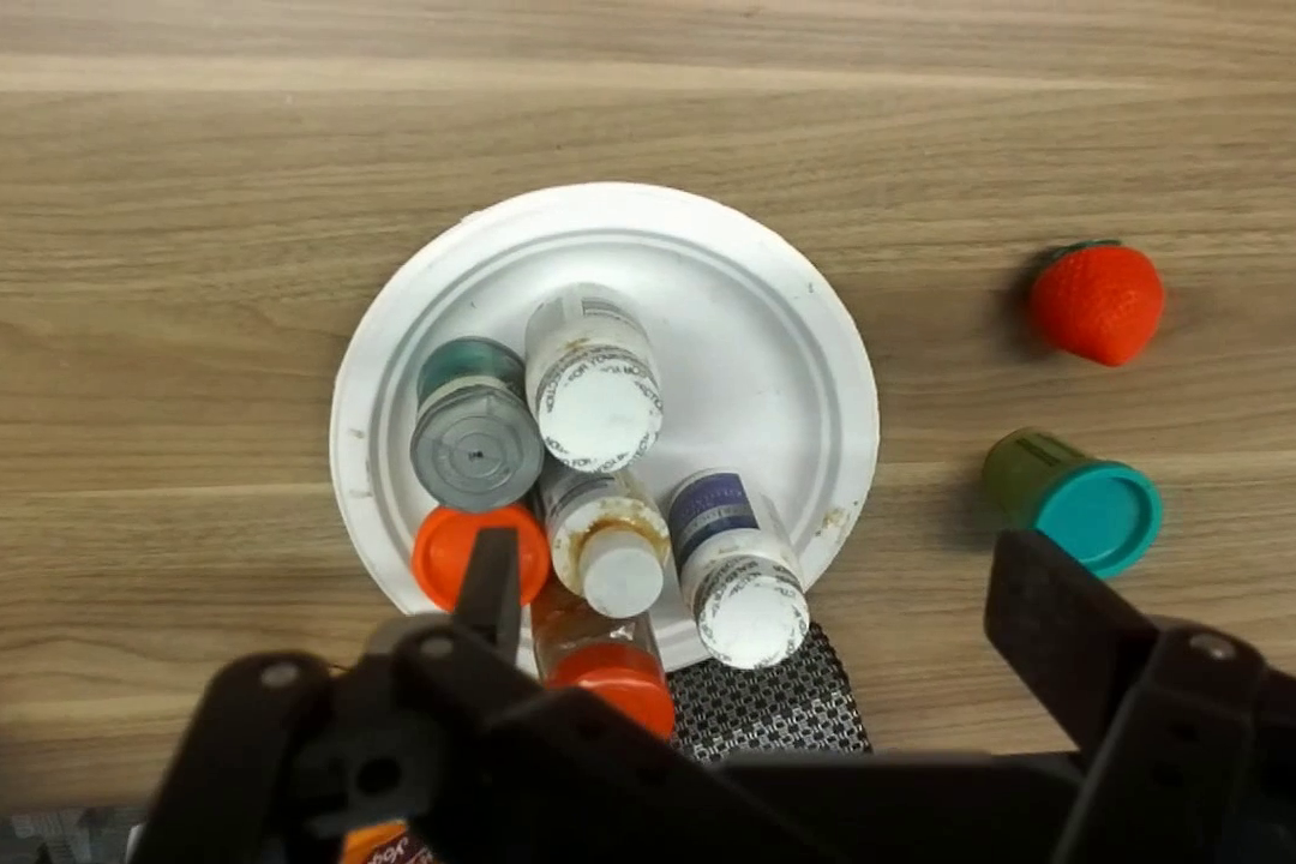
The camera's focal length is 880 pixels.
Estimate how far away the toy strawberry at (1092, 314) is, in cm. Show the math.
Physical span ≈ 4.3 cm
Endpoints: (1078, 354), (1118, 242)
Apparent span = √((1118 - 1078)² + (354 - 242)²) = 119 px
Depth = focal length × physical span / apparent span = 880 × 4.3 / 119 = 31.8 cm
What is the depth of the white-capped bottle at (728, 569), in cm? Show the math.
Physical span ≈ 4.3 cm
Endpoints: (679, 580), (795, 556)
Apparent span = √((795 - 679)² + (580 - 556)²) = 118 px
Depth = focal length × physical span / apparent span = 880 × 4.3 / 118 = 32.1 cm
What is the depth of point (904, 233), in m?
0.347
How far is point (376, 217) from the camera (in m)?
0.329
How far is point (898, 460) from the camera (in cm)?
38.7
